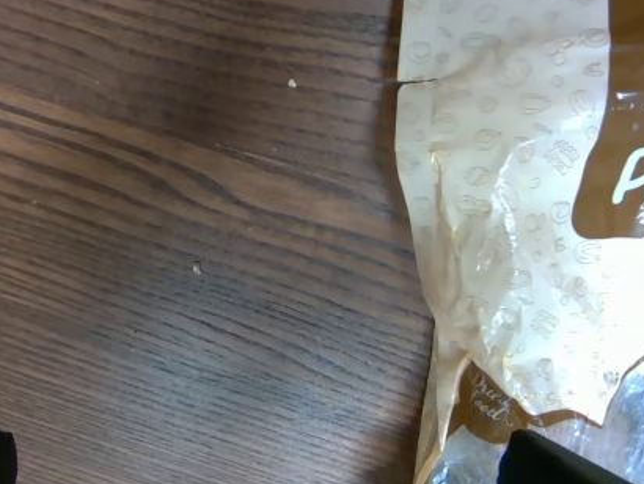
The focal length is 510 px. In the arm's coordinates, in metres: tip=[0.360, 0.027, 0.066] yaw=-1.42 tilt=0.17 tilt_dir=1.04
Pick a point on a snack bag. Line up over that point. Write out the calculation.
Snack bag: pixel (575, 129)
Where the gripper would land: (279, 302)
Error right in the image ≈ 0.065 m
Error up in the image ≈ 0.057 m
Image right, in the arm's axes = (cos(yaw), sin(yaw)) = (cos(-1.42), sin(-1.42)) = (0.150, -0.989)
Image up, in the arm's axes = (-sin(yaw), cos(yaw)) = (0.989, 0.150)
Move = error right · image right + error up · image up = 0.065 · (0.150, -0.989) + 0.057 · (0.989, 0.150) = (0.066, -0.056) m
New position = tip + move = (0.360, 0.027) + (0.066, -0.056) = (0.426, -0.029) m
Length of the move = √(0.066² + (-0.056)²) = 0.087 m
Lined up to begin with (within 0.02 m)? 0.087 ≥ 0.02, so no
